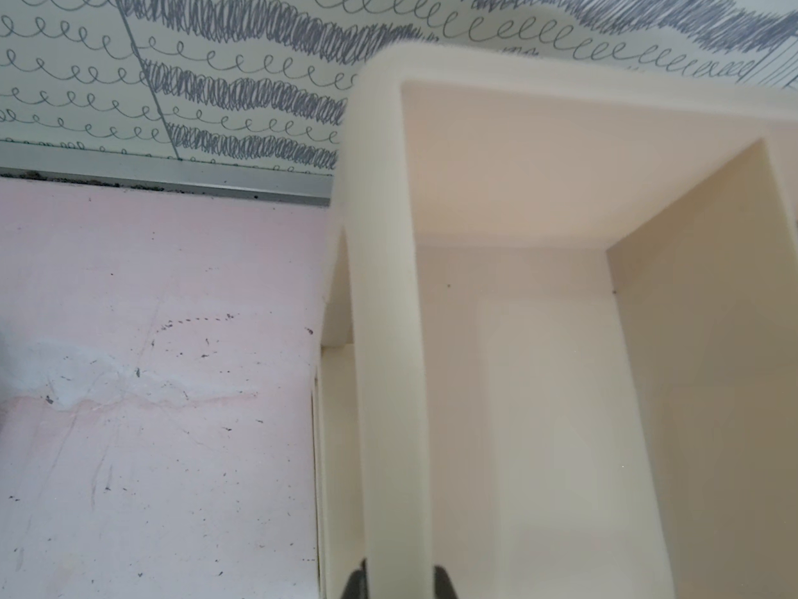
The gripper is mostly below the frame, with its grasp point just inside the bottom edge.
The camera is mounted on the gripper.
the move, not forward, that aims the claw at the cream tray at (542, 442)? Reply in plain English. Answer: The in-plane displacement between the gripper axis and the cream tray at (542, 442) amounts to 4.0 centimeters right and 1.3 centimeters up.
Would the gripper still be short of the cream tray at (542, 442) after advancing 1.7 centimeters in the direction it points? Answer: Yep
